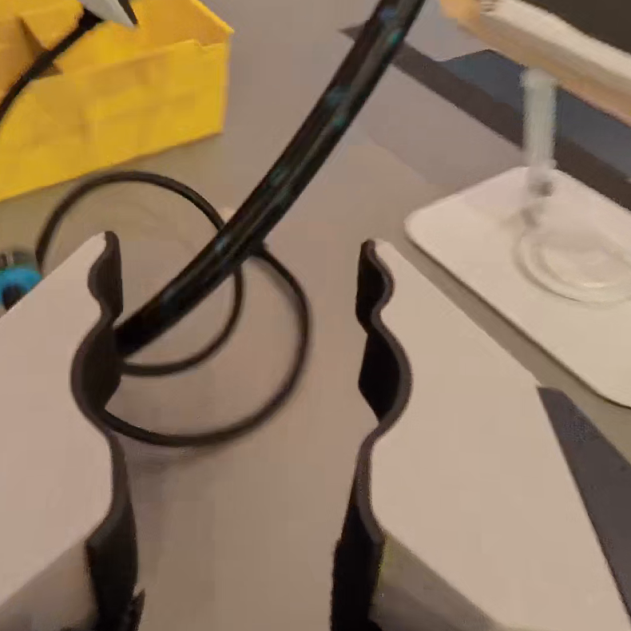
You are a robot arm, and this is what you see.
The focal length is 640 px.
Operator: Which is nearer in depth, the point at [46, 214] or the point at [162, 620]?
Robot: I'd say the point at [162, 620].
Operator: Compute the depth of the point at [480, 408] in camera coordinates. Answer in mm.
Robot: 91 millimeters, roughly.
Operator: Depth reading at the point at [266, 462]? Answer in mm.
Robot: The camera is 386 millimeters from the point at [266, 462].
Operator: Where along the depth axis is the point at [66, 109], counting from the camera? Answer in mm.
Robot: About 512 millimeters from the camera.
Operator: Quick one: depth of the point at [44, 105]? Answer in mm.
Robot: Maybe 496 millimeters.
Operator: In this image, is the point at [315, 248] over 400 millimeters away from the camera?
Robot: Yes.
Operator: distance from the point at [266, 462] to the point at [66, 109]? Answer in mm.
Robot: Close to 338 millimeters.
